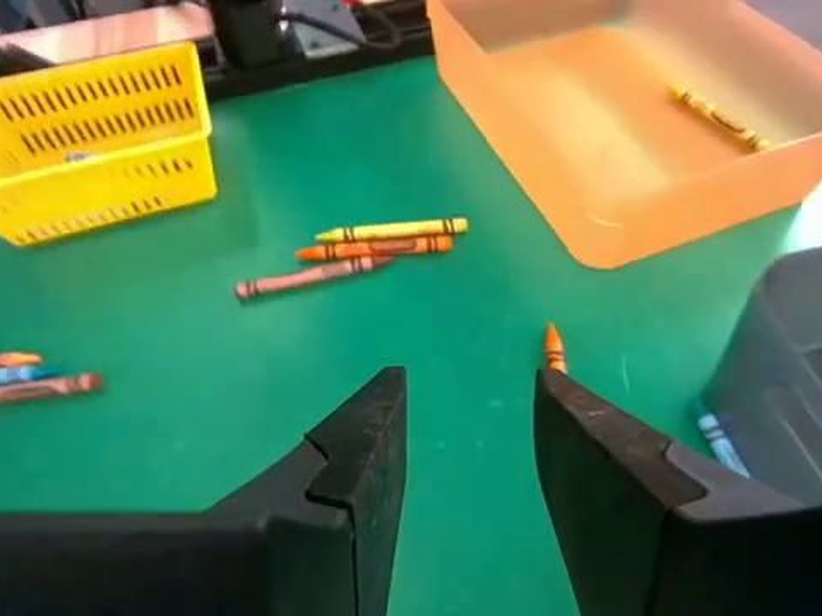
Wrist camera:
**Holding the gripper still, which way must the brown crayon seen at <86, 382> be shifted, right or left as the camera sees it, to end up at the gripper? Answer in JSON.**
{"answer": "right"}

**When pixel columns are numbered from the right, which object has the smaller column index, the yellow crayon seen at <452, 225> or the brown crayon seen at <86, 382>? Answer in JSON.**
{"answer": "the yellow crayon"}

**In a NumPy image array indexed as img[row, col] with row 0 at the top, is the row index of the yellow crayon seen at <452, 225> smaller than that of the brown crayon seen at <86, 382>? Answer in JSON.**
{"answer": "yes"}

